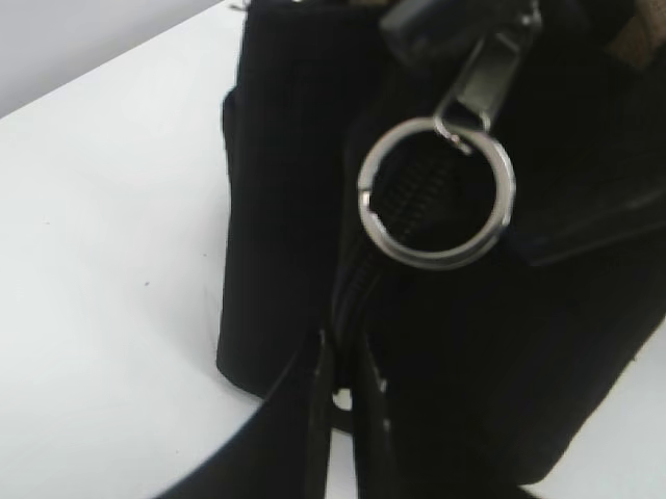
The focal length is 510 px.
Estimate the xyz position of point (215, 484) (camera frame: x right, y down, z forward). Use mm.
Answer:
(-15, 31, 63)

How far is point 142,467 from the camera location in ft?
0.581

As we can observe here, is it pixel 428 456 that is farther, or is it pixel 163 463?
pixel 163 463

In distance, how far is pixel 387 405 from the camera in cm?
8.4

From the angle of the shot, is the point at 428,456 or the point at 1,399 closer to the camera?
the point at 428,456

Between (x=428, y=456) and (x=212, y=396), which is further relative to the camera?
(x=212, y=396)

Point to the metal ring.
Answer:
[436, 193]

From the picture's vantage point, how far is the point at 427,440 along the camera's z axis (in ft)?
0.247

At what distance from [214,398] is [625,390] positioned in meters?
0.158

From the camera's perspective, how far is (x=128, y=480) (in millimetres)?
174

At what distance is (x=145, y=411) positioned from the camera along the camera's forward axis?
0.617 ft

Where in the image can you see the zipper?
[359,282]

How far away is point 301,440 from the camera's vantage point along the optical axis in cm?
7.5

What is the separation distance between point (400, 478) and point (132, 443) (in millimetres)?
147

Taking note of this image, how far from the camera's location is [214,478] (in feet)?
0.211

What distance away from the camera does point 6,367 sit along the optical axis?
19.3 cm

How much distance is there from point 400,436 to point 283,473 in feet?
0.062

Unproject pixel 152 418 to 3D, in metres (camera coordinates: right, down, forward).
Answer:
(-0.067, 0.066, 0.186)
